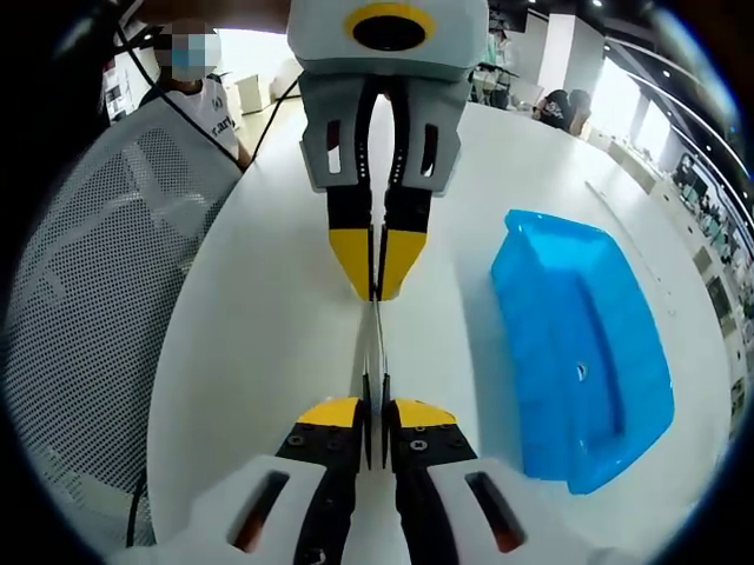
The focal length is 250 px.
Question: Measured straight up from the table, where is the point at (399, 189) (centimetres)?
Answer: 7cm

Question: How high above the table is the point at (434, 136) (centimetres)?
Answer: 10cm

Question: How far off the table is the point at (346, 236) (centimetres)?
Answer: 5cm

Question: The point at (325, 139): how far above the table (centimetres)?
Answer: 9cm

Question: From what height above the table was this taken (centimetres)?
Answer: 14cm

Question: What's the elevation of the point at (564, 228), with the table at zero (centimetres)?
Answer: 5cm

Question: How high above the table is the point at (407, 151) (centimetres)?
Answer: 9cm

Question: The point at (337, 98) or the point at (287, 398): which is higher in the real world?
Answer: The point at (337, 98)

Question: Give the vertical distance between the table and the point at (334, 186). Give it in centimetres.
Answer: 7cm

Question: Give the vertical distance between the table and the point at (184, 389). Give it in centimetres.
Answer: 0cm

